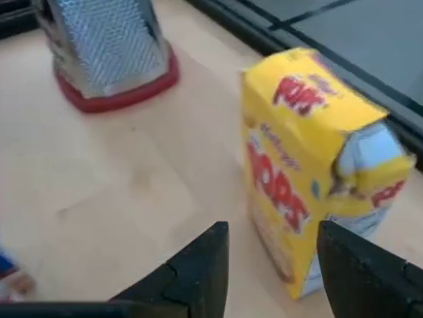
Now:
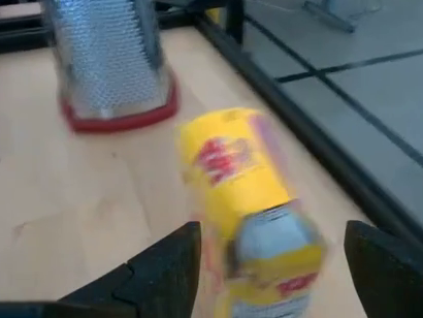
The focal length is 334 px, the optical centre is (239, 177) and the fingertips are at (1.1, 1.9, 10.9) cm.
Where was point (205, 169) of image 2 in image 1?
[289, 104]
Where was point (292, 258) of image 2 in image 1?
[389, 167]
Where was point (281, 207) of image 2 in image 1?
[375, 123]
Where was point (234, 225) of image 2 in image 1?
[338, 144]
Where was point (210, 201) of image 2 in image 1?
[304, 130]
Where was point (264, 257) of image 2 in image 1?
[365, 168]
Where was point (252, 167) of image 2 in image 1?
[336, 95]
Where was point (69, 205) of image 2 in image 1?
[105, 184]
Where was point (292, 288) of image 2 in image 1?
[384, 197]
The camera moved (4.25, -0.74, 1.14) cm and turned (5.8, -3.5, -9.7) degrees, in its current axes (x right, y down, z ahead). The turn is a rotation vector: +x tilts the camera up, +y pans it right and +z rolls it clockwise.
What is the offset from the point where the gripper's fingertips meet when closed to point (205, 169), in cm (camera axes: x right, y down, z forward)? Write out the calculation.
Match in image 1: (289, 104)
Lens distortion: small
Without the rotation = (289, 104) rotated by (-5.8, 3.5, 9.7) degrees = (318, 149)
Shift in x = 318 - 205 = 113 px
Pixels from centre = 318 - 239 = 79 px
Depth = (focal length * move right - pixels from centre * move ahead) / shift = (334 * 4.25 - 79 * 1.14) / 113 = (1419.5 - 90.06) / 113 = 1329.44 / 113 = 11.8 cm
Right of the camera = (x - centre x) * depth / focal length = (205 - 239) * 11.8 / 334 = -1.2 cm
Down from the camera = (y - centre y) * depth / focal length = (169 - 177) * 11.8 / 334 = -0.3 cm
Offset = (right, down, depth) - fingertips = (-1.2, -0.3, 11.8) - (1.1, 1.9, 10.9) = (-2.3, -2.2, 0.9) cm
Between the fingers? no
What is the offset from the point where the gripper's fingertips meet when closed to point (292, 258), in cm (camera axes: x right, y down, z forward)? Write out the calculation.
Match in image 1: (389, 167)
Lens distortion: small
Without the rotation = (389, 167) rotated by (-5.8, 3.5, 9.7) degrees = (412, 229)
Shift in x = 412 - 292 = 120 px
Pixels from centre = 412 - 239 = 173 px
Depth = (focal length * move right - pixels from centre * move ahead) / shift = (334 * 4.25 - 173 * 1.14) / 120 = (1419.5 - 197.22) / 120 = 1222.28 / 120 = 10.2 cm
Right of the camera = (x - centre x) * depth / focal length = (292 - 239) * 10.2 / 334 = 1.6 cm
Down from the camera = (y - centre y) * depth / focal length = (258 - 177) * 10.2 / 334 = 2.5 cm
Offset = (right, down, depth) - fingertips = (1.6, 2.5, 10.2) - (1.1, 1.9, 10.9) = (0.5, 0.6, -0.7) cm
Between the fingers? yes
